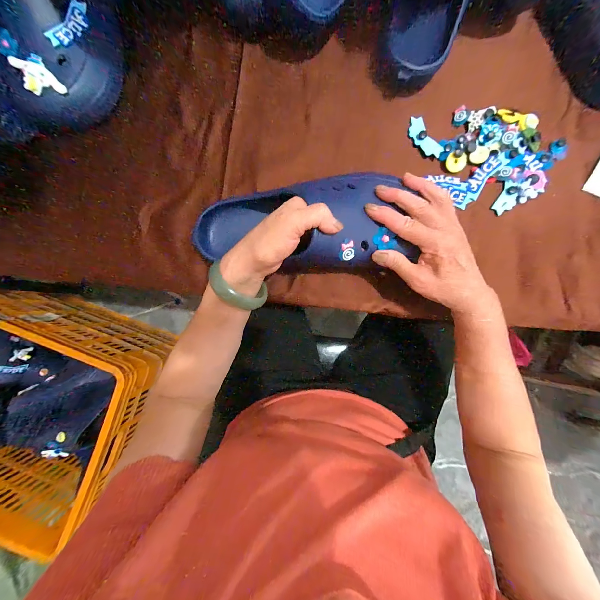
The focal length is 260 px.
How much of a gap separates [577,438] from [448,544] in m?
1.109

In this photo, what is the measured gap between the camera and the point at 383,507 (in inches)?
8.62

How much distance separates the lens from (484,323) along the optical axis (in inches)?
10.56

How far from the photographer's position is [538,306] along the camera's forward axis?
0.321 meters

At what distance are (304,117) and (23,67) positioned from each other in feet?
1.107

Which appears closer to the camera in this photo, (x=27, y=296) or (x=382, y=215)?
(x=382, y=215)

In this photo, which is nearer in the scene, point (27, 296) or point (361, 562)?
point (361, 562)

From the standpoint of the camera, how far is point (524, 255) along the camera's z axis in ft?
1.071

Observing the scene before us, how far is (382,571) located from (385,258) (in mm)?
254

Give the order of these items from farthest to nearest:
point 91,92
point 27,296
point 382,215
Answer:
point 27,296, point 91,92, point 382,215

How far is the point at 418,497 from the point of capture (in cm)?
23.2

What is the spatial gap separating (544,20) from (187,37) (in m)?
0.471

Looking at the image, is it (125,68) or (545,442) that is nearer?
(125,68)

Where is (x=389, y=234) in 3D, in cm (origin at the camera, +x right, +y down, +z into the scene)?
(9.4, -6.8, 26.8)

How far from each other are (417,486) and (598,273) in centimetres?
34.4

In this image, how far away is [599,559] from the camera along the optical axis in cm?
92.7

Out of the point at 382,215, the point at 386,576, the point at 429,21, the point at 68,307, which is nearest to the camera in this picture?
the point at 386,576

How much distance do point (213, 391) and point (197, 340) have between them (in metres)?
0.082

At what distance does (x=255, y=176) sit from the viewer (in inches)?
13.89

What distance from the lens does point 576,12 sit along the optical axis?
309 millimetres

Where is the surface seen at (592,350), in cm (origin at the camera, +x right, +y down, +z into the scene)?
(81.8, 14.2, 71.9)

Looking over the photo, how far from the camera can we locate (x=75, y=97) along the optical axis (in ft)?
1.086

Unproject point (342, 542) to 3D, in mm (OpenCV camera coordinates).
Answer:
(32, 184, 196)
